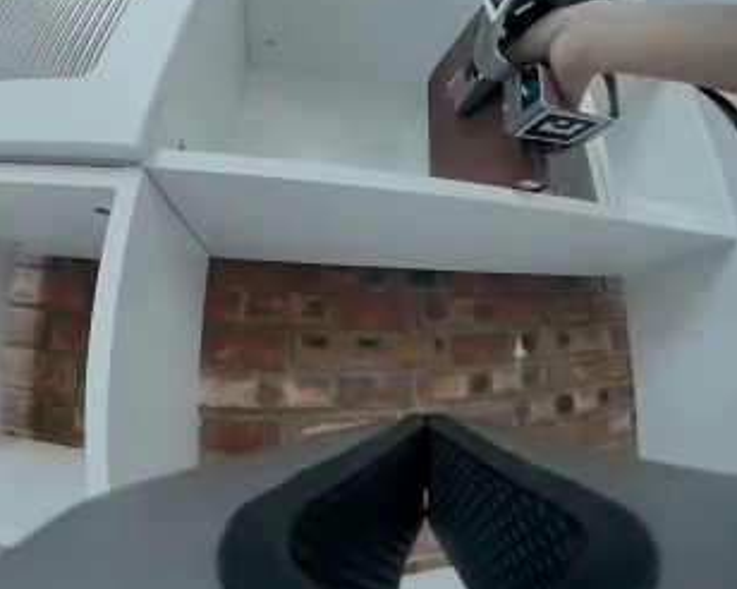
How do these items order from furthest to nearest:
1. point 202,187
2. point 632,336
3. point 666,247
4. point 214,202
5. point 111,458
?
point 632,336 → point 666,247 → point 214,202 → point 202,187 → point 111,458

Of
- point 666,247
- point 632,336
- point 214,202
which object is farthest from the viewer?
point 632,336

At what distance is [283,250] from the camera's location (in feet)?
1.364

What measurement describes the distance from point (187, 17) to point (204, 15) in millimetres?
44

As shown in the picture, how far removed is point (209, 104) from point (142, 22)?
0.393 feet

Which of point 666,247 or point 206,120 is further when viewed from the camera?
point 666,247

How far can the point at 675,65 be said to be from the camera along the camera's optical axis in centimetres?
15.1

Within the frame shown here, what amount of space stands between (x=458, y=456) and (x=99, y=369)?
208 mm

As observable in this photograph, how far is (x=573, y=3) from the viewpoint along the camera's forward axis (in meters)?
0.192

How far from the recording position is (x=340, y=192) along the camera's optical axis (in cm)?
25.8

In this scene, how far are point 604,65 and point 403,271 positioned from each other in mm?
413

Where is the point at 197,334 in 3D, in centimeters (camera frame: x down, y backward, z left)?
(4.8, -40.2, 19.3)

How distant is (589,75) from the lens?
0.196 metres

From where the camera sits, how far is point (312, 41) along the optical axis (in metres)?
0.449

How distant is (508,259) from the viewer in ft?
1.484

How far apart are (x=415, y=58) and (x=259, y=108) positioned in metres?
0.251

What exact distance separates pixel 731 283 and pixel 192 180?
65.7 centimetres

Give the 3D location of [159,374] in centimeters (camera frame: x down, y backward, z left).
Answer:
(6.8, -28.2, 17.0)

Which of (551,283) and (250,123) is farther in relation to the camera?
(551,283)

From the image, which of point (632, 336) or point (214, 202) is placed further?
point (632, 336)

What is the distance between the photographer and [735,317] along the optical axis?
36.4 cm

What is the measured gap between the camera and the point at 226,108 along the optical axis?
40.6 centimetres

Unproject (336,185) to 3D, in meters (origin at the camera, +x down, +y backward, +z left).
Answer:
(-0.076, -0.246, 0.024)
